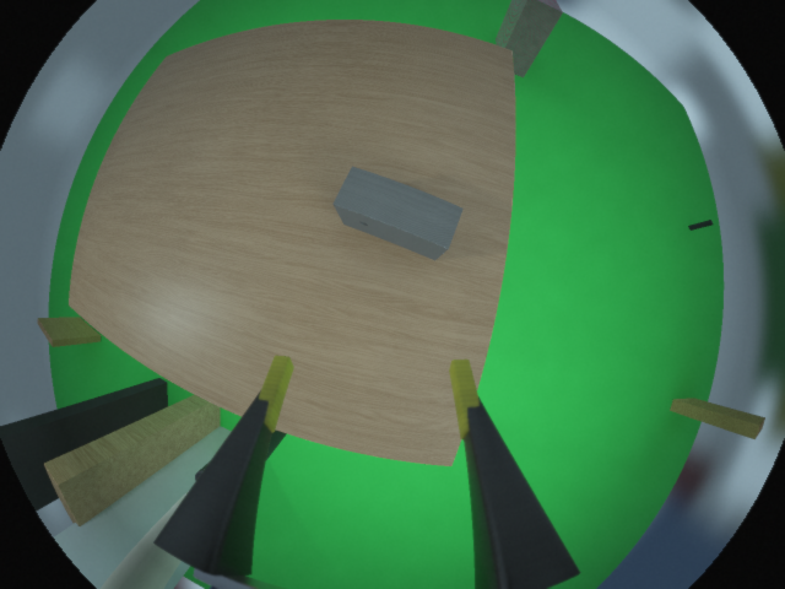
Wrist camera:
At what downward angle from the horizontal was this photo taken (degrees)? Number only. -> 88
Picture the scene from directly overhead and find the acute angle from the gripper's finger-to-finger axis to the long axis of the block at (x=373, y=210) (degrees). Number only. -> 22
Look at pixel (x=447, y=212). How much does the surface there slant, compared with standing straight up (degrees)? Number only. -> 90
